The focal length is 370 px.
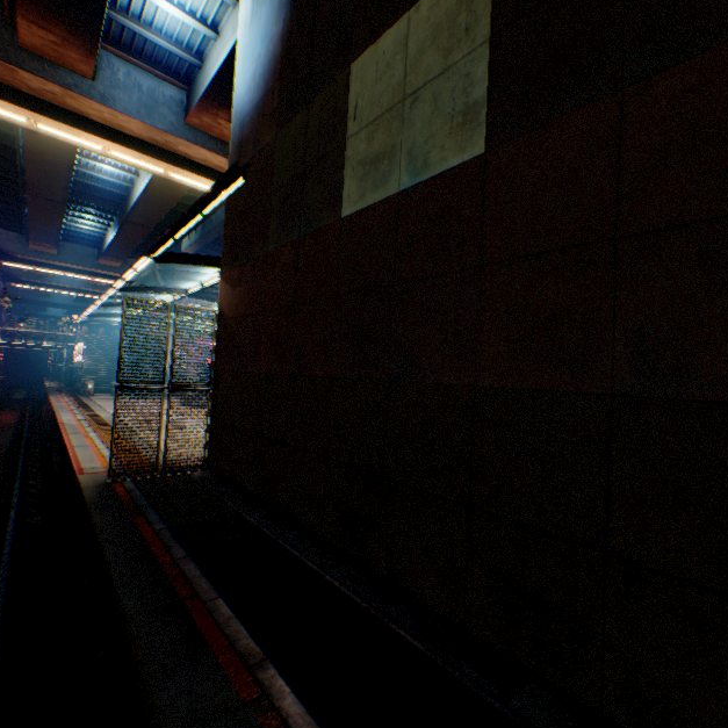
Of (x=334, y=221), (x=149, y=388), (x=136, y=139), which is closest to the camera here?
(x=334, y=221)

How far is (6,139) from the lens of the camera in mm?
21207

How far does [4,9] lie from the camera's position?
495 inches

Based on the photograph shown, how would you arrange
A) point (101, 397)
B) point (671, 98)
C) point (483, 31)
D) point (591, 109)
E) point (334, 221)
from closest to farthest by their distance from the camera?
point (671, 98), point (591, 109), point (483, 31), point (334, 221), point (101, 397)

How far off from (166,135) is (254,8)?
734 centimetres

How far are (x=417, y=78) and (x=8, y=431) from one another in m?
27.8

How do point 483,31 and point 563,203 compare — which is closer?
point 563,203

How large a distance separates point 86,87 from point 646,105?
18.8 m

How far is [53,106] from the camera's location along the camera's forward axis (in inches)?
573

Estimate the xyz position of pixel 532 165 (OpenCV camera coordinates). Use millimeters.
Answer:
(1949, -2311, 4294)

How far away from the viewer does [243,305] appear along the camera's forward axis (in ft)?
33.5

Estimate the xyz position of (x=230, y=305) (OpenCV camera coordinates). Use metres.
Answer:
(-3.93, -1.74, 10.91)

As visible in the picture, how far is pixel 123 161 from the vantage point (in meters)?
17.3

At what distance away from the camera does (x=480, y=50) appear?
4.94 m

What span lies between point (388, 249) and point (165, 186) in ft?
73.5

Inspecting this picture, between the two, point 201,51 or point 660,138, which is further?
point 201,51

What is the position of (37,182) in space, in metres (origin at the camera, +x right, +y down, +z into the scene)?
(-20.18, -11.27, 22.90)

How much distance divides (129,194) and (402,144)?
28.5 meters

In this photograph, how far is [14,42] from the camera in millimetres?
12760

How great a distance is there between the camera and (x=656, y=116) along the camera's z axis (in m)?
3.43

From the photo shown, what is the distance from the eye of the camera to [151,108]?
611 inches

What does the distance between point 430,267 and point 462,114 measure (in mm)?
2091

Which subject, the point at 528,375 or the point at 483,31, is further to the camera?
the point at 483,31
